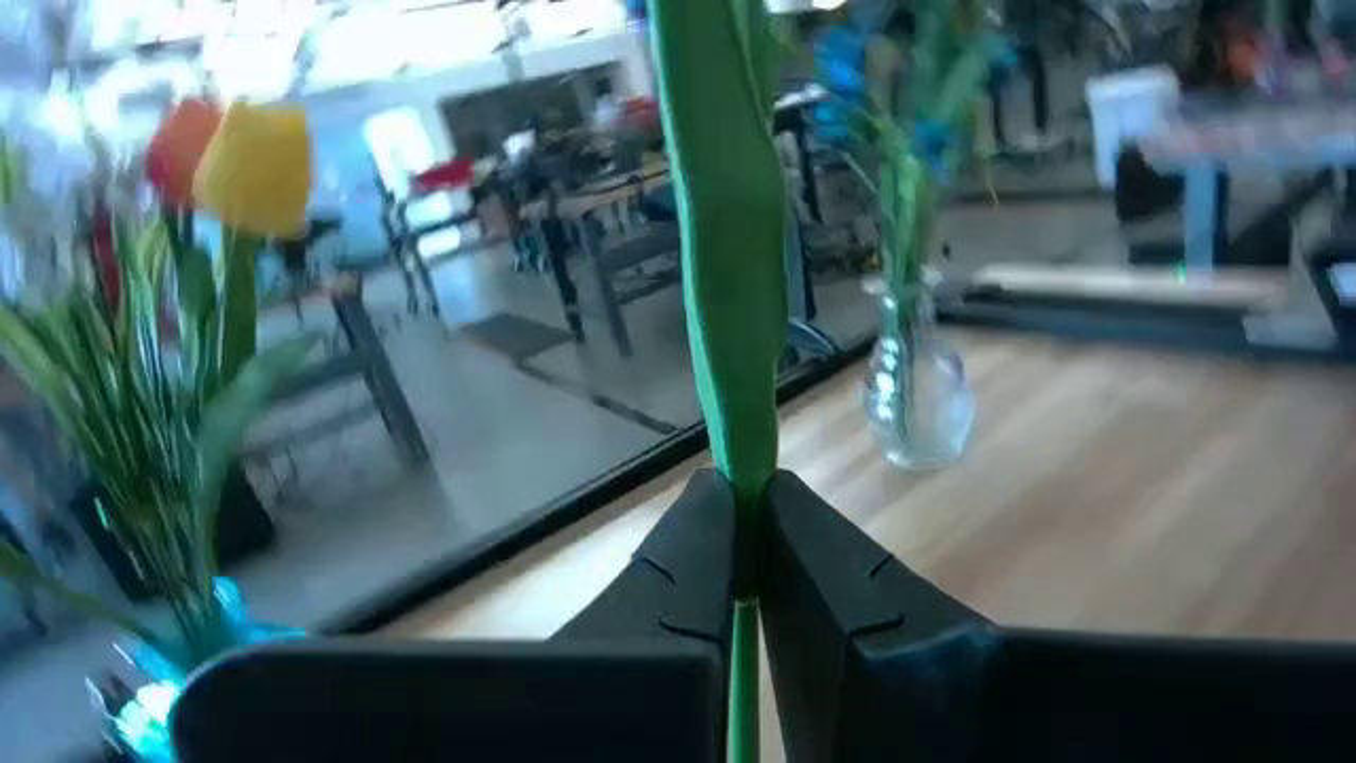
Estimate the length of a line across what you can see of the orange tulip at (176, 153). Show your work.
Actual size ~ 3.8 cm
Opposite edges: (161, 197), (197, 97)
Apparent size = sqrt((197 - 161)**2 + (197 - 97)**2) = 106 px
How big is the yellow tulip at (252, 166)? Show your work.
Actual size ~ 4.3 cm
Opposite edges: (247, 231), (258, 106)
Apparent size = sqrt((258 - 247)**2 + (231 - 106)**2) = 125 px
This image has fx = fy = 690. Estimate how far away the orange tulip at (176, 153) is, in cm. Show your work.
Distance from the camera = focal length * actual size / apparent size = 690 * 3.8 / 106 = 24.7 cm
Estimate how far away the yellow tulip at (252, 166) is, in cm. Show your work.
Distance from the camera = focal length * actual size / apparent size = 690 * 4.3 / 125 = 23.7 cm
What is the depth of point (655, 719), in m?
0.04
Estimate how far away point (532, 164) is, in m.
3.94
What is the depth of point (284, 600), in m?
2.28
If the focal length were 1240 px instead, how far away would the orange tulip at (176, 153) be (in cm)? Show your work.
Distance from the camera = focal length * actual size / apparent size = 1240 * 3.8 / 106 = 44.5 cm
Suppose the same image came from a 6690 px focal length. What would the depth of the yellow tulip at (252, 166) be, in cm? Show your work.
Distance from the camera = focal length * actual size / apparent size = 6690 * 4.3 / 125 = 230.1 cm
